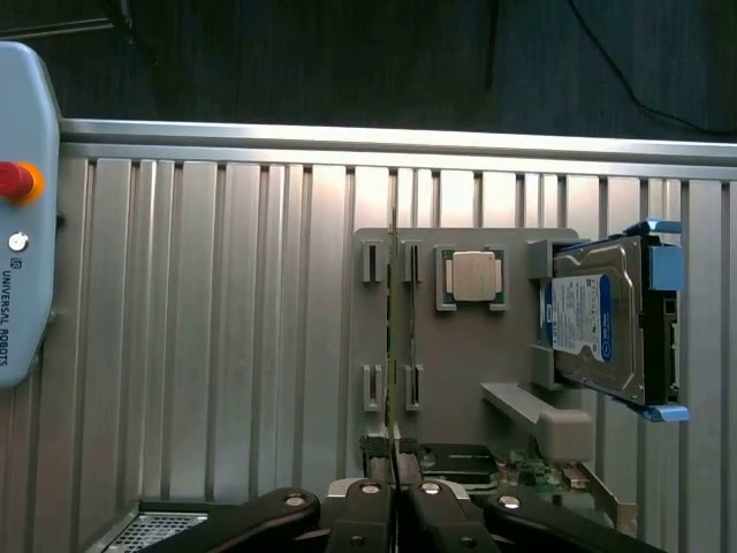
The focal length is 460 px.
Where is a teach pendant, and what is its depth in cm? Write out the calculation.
Position in the image: (23, 207)
Opposite edges: (29, 48), (29, 371)
Span in the image = 371 − 48 = 323 px
Actual span ≈ 27.6 cm
Depth = focal length × actual span / span in the image = 460 × 27.6 / 323 = 39.3 cm
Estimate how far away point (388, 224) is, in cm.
42.0
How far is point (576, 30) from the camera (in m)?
1.325
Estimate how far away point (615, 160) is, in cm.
43.4
